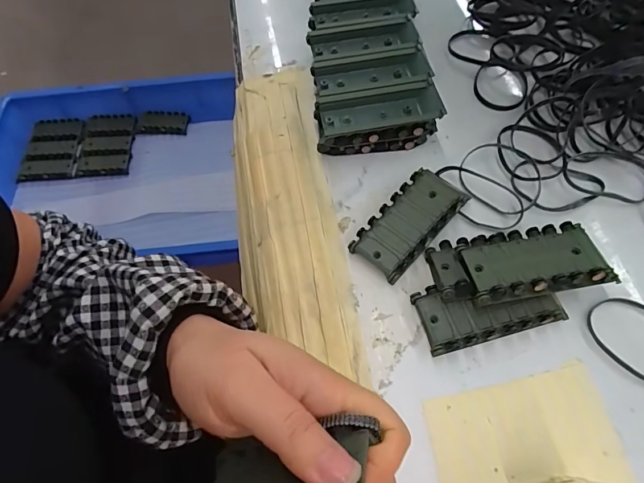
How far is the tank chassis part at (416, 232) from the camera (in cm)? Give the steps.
Endpoints: (446, 180), (372, 263)
Actual size ≈ 8.3 cm
Size in pixels = √((446 - 372)² + (263 - 180)²) = 111 px
Focal length ≈ 420 px
Distance from the camera = focal length · actual size / size in pixels = 420 · 8.3 / 111 = 31.4 cm
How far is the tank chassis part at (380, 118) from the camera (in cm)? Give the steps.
Endpoints: (317, 126), (446, 113)
Actual size ≈ 11.0 cm
Size in pixels = √((446 - 317)² + (126 - 113)²) = 130 px
Distance from the camera = focal length · actual size / size in pixels = 420 · 11.0 / 130 = 35.5 cm
